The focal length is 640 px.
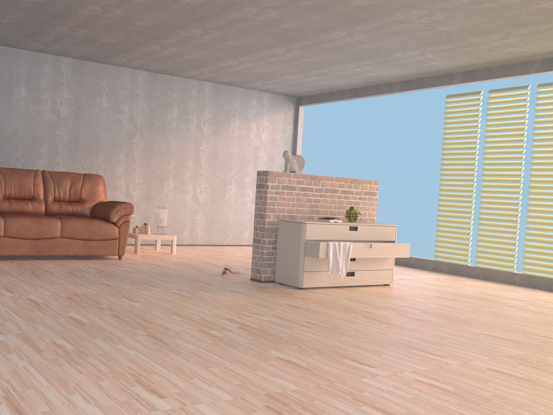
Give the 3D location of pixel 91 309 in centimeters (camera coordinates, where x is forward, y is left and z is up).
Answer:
(422, 122, -68)

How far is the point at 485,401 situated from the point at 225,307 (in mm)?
2284

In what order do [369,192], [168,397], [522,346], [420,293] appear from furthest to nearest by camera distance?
[369,192] > [420,293] > [522,346] > [168,397]

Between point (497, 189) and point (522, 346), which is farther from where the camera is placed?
point (497, 189)

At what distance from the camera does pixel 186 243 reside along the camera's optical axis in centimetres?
958

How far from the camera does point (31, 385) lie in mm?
2574

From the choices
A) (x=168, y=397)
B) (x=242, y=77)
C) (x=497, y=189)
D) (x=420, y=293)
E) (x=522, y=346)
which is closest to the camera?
(x=168, y=397)

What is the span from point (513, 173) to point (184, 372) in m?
5.39

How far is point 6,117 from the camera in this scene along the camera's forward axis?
319 inches

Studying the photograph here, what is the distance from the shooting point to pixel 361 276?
608 cm

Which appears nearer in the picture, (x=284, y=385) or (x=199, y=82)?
(x=284, y=385)

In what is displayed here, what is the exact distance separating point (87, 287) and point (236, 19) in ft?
9.34

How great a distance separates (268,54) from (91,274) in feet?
10.9

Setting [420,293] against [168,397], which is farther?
[420,293]

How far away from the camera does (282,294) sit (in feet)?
17.7

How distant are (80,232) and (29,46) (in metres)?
2.63

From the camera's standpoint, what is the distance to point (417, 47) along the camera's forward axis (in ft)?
22.0

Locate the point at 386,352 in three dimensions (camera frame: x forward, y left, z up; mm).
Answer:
(3482, -611, -800)

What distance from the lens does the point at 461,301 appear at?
5516 millimetres

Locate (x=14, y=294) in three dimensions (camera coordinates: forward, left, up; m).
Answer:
(4.64, 1.90, -0.63)

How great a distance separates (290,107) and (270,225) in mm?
4870

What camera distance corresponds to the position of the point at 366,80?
871 cm

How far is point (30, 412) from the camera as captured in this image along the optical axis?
89.2 inches
